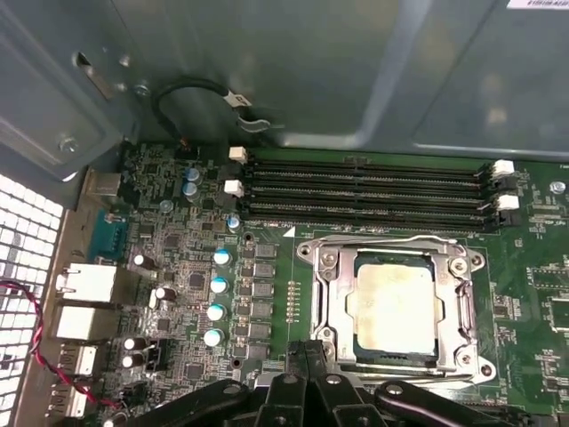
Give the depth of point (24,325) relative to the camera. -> 5.7 inches.
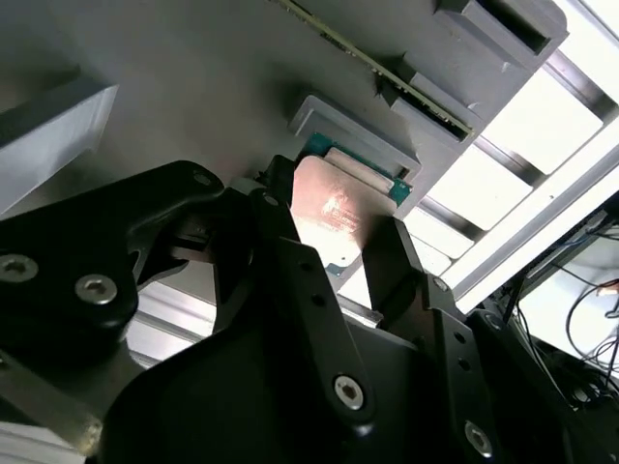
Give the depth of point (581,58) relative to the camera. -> 6.2 inches.
